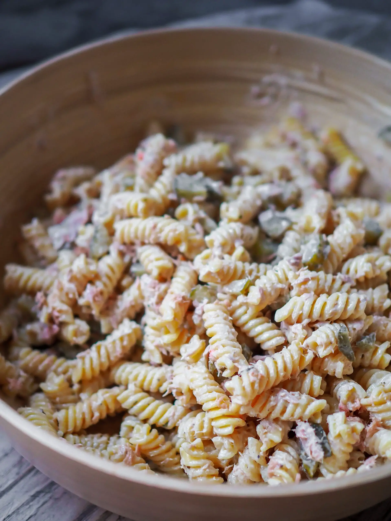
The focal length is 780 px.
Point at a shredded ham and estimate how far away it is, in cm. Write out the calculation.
Location: (69, 227)
Opposite edges: (52, 243), (91, 207)
Size in pixels = √((91 - 52)² + (243 - 207)²) = 53 px
True size ≈ 2.3 cm
Depth = focal length · true size / size in pixels = 780 · 2.3 / 53 = 33.8 cm
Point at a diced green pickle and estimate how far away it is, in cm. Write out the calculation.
Location: (196, 188)
Opposite edges: (173, 182), (220, 194)
Size in pixels = √((220 - 173)² + (194 - 182)²) = 49 px
True size ≈ 2.0 cm
Depth = focal length · true size / size in pixels = 780 · 2.0 / 49 = 31.8 cm
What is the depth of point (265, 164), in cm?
35.6
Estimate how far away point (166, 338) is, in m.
0.28
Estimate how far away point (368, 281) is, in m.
0.30
